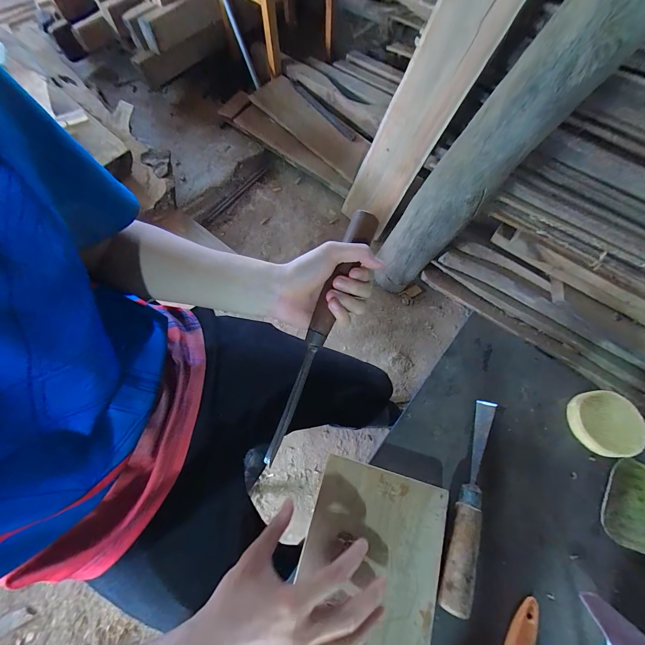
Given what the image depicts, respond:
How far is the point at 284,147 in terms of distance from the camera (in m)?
1.422

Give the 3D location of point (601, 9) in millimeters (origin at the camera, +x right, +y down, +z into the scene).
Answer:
(644, -721, 689)

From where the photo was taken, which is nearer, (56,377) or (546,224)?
(56,377)

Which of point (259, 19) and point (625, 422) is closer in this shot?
point (625, 422)

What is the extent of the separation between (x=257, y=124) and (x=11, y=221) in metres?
1.487

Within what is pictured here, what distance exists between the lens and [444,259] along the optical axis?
45.02 inches

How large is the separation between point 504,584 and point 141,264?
1.803 ft

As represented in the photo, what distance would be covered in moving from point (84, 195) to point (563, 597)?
0.660 metres

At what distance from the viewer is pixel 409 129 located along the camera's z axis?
1.067 m

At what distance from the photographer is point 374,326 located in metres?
1.237

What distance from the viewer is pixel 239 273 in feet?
1.079

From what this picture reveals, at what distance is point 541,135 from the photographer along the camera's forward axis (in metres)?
0.889

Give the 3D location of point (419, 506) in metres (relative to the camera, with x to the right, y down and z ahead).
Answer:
(0.110, 0.209, 0.339)

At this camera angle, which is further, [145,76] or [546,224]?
[145,76]

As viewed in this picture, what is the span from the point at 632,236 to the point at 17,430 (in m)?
1.381

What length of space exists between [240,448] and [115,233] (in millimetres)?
327

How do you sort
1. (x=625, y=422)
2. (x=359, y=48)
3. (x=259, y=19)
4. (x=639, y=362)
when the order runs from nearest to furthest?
(x=625, y=422) → (x=639, y=362) → (x=259, y=19) → (x=359, y=48)

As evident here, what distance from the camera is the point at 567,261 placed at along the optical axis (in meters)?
0.996

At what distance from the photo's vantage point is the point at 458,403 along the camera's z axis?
0.404 m

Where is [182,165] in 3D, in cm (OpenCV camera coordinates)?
(-66.6, -74.9, 142.6)

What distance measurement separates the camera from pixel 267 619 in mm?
248

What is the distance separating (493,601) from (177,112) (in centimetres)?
205.7

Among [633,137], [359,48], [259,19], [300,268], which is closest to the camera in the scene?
[300,268]
